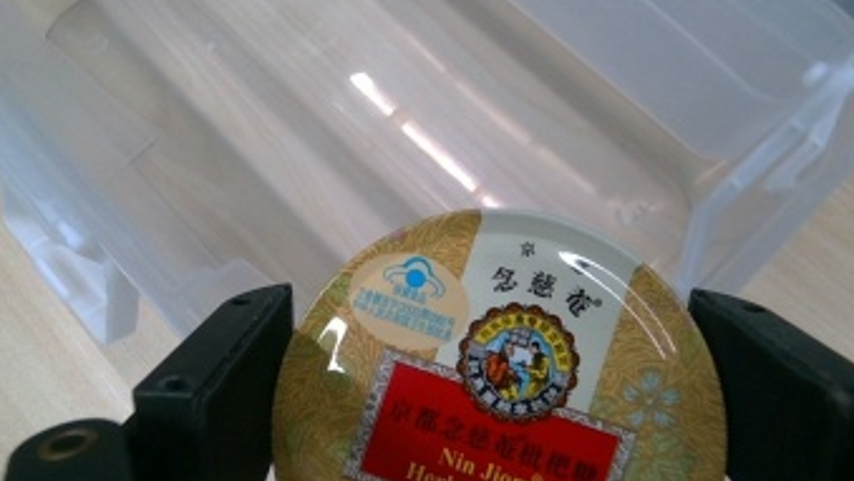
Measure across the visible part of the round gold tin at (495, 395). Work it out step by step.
True size ≈ 5.8 cm
Endpoints: (278, 395), (719, 395)
Size in pixels = 719 - 278 = 441 px
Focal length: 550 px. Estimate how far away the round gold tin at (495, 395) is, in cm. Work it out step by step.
Depth = focal length · true size / size in pixels = 550 · 5.8 / 441 = 7.2 cm
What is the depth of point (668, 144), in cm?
25.6
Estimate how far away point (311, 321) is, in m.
0.074
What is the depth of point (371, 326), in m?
0.073
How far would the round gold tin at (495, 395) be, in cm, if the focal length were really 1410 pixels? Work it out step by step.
Depth = focal length · true size / size in pixels = 1410 · 5.8 / 441 = 18.5 cm
